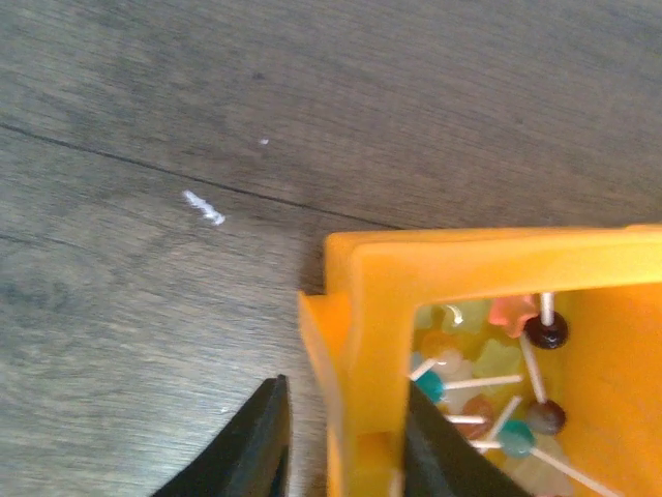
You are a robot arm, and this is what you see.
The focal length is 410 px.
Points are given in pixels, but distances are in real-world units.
Based on this photo, what's the distance between the spot at column 587, row 65 and the spot at column 32, row 285?
20.7cm
Checking: how far is the spot at column 619, row 57 from my camera right now?
15.2cm
Estimate how far the spot at column 451, row 211 lies from the spot at column 634, row 48 in the physical scene.
9.5cm
